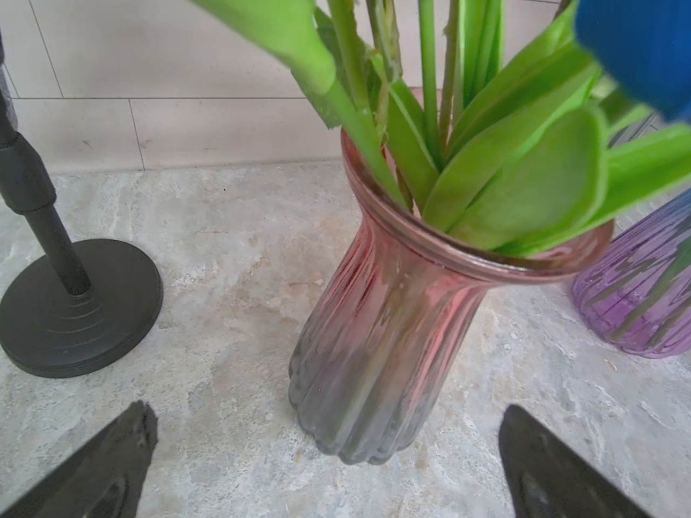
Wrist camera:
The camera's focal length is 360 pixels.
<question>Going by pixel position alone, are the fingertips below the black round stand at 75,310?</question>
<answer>yes</answer>
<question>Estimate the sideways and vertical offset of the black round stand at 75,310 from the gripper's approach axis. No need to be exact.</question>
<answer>left 19 cm, down 10 cm</answer>
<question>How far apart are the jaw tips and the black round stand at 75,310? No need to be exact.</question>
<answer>approx 26 cm</answer>
